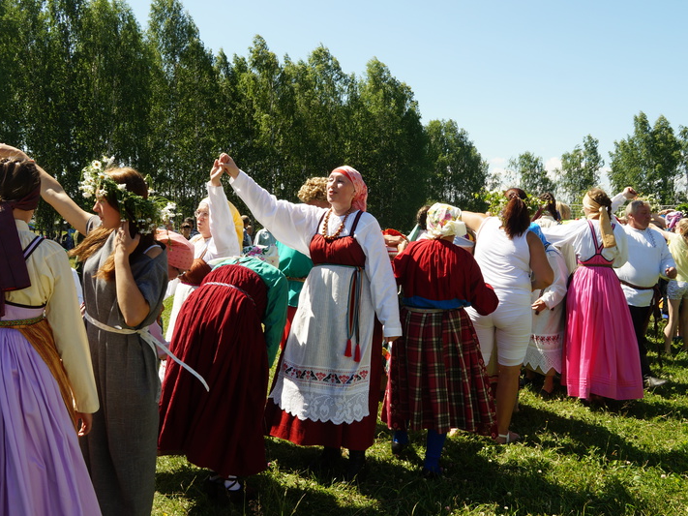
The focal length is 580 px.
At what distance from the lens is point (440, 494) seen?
3.93 metres

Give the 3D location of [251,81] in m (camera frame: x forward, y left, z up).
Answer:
(32.78, 5.22, 9.89)

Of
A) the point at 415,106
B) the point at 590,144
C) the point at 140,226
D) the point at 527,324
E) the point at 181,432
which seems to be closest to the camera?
the point at 140,226

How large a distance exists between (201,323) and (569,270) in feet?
13.8

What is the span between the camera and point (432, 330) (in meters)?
4.22

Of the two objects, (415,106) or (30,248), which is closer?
(30,248)

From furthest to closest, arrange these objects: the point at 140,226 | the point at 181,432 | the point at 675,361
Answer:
the point at 675,361
the point at 181,432
the point at 140,226

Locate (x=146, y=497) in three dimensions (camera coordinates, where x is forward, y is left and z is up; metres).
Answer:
(2.92, 0.99, -1.20)

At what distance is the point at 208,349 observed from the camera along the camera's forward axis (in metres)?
3.54

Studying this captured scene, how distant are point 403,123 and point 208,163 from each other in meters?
15.6

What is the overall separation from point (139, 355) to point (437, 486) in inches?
89.9

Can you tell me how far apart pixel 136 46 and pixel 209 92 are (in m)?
3.98

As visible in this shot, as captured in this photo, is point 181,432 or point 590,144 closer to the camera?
point 181,432

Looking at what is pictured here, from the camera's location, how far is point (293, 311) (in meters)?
5.24

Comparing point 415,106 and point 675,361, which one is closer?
point 675,361

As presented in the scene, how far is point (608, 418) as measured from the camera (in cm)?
554

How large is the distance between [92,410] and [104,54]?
27.7m

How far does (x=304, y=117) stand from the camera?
35191mm

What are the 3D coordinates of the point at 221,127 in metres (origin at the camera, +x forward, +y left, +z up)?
(30.36, 6.40, 6.80)

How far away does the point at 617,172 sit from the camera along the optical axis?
59445 millimetres

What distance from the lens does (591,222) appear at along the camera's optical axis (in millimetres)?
5765

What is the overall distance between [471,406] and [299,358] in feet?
4.28

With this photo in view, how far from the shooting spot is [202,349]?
3.55m
